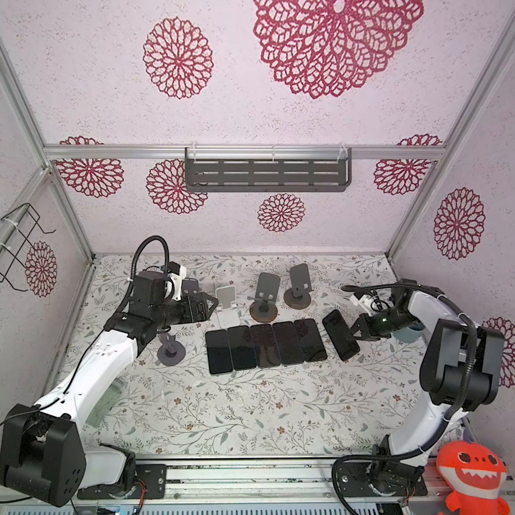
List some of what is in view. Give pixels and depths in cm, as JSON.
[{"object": "black smartphone on wooden stand", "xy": [241, 344], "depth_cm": 99.5}, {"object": "back centre black smartphone", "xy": [222, 363], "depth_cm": 94.8}, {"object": "wooden base phone stand", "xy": [264, 309], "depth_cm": 106.1}]
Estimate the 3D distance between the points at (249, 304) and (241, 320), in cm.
6.9
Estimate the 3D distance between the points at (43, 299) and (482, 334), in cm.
109.2
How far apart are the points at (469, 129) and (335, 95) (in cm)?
39.2
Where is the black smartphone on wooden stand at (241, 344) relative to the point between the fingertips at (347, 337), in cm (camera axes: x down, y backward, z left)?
3.2, -6.0, 30.6
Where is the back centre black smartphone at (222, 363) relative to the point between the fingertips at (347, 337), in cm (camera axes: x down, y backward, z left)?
8.0, -1.3, 36.7
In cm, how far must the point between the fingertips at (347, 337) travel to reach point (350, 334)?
1.5
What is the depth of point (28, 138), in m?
0.890
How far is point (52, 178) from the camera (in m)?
0.982
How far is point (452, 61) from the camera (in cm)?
79.4
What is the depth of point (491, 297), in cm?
82.5
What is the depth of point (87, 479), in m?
0.533
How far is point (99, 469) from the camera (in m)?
0.566
